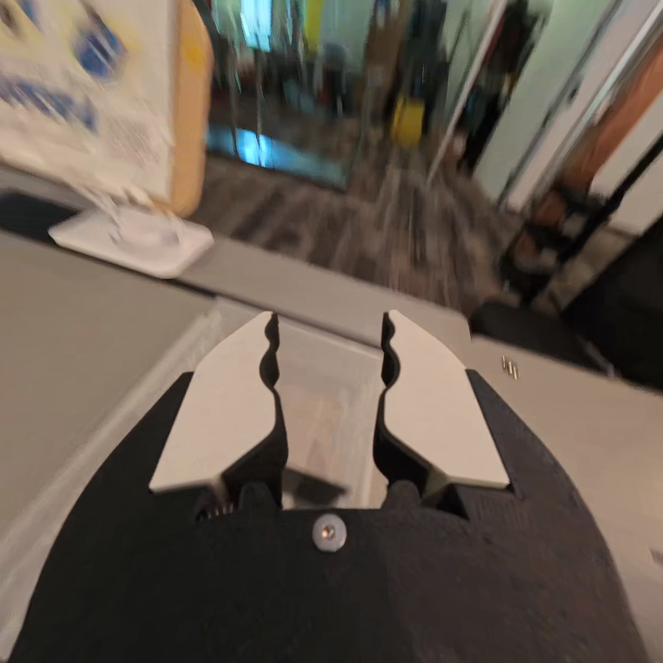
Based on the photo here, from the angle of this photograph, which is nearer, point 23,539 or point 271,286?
point 23,539

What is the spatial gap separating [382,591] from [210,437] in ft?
0.16

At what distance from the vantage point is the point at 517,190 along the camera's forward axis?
133.58 inches

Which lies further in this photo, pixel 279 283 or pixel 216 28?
pixel 216 28

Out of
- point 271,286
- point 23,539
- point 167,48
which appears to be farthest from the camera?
point 271,286

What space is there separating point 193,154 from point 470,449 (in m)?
0.45

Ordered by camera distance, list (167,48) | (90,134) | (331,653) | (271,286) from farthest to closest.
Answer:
(271,286) → (90,134) → (167,48) → (331,653)

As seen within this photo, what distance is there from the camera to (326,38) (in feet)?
15.43

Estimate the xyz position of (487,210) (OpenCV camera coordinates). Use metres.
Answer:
(1.845, -1.431, 3.409)

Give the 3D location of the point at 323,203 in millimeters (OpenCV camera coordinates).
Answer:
(-71, -1136, 2571)

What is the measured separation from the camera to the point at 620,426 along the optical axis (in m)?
0.52

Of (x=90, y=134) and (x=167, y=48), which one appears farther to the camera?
(x=90, y=134)

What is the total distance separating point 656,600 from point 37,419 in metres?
0.73

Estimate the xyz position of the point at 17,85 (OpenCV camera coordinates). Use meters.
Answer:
(-0.397, -0.312, 0.368)

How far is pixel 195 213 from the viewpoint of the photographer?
6.635ft

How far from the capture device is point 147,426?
0.07m

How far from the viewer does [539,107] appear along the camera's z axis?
10.160 ft

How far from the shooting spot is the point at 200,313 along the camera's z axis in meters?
0.46

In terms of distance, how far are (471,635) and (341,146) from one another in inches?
187.98

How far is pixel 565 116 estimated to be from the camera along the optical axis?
287.7 centimetres

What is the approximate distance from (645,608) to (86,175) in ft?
2.87

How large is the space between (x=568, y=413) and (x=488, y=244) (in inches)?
103.05

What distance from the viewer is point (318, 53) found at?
15.467 ft
